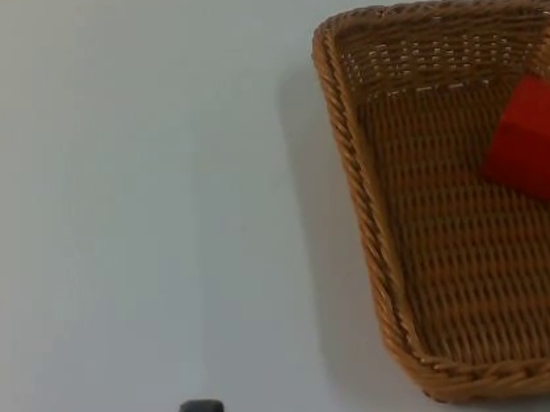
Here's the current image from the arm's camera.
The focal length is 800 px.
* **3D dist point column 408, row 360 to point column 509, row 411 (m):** 0.07
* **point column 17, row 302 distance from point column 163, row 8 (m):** 0.32
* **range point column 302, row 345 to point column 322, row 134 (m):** 0.18
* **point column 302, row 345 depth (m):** 0.46
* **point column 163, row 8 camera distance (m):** 0.70
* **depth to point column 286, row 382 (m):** 0.45
